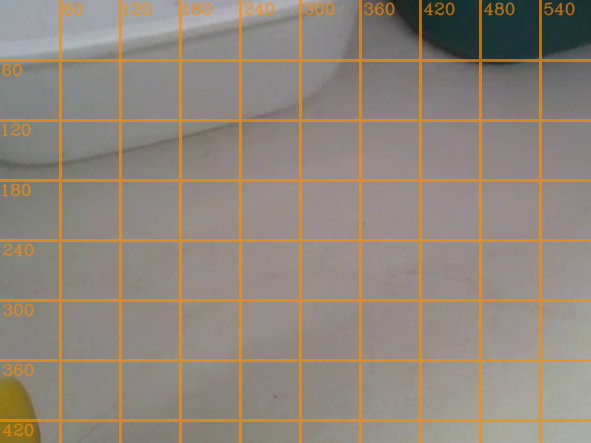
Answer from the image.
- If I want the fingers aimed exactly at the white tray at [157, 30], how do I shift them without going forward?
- left by 5.5 cm, up by 2.5 cm
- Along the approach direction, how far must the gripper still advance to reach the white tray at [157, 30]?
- approximately 10.0 cm
